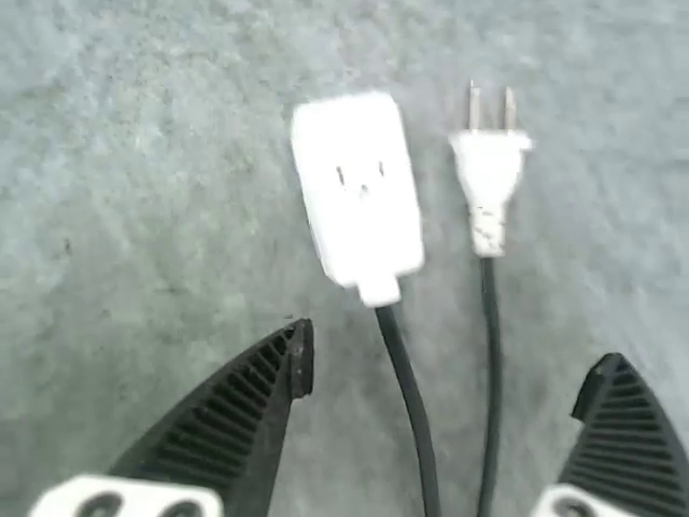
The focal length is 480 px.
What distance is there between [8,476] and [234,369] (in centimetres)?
8.5

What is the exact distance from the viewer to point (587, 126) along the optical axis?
0.569 feet

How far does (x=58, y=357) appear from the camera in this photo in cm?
13.6

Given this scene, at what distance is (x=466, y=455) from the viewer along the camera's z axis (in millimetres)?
169

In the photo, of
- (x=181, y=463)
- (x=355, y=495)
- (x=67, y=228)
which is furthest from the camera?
(x=355, y=495)

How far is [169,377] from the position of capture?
0.472 feet

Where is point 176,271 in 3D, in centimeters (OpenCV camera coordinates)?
(-5.2, 0.4, 14.3)

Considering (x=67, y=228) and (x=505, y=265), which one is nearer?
(x=67, y=228)

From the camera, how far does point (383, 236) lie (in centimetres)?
13.7

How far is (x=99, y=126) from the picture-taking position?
13.6 cm

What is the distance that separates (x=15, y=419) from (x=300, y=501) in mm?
86

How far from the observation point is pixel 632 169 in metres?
0.179

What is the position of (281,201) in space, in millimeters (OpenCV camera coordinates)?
(-22, -18, 149)

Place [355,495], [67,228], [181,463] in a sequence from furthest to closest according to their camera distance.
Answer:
[355,495] → [67,228] → [181,463]

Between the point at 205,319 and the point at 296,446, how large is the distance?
0.050 m

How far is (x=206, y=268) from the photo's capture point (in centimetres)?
14.5

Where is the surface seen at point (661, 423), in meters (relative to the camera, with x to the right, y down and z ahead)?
(0.058, 0.031, 0.091)

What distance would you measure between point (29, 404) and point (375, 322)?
0.102 metres

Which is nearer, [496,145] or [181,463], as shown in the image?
[181,463]

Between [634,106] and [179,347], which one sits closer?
[179,347]

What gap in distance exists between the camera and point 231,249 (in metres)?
0.146

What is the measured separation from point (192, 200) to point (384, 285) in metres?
0.062

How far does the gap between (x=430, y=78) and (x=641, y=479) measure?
0.126m
